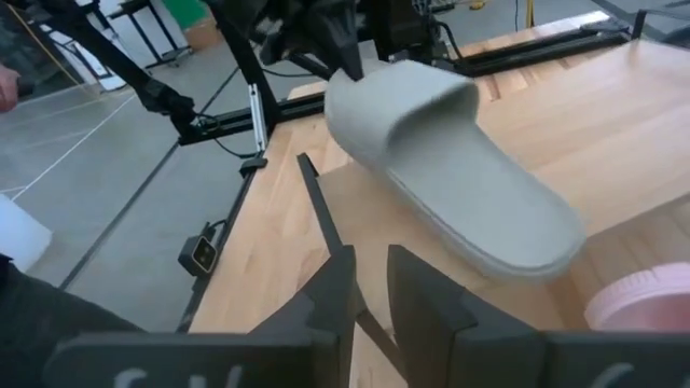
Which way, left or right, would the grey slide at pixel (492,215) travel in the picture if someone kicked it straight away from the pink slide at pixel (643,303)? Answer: Left.
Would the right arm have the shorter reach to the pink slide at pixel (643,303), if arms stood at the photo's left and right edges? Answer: Yes.
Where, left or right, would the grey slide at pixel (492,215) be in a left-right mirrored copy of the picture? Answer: Left.
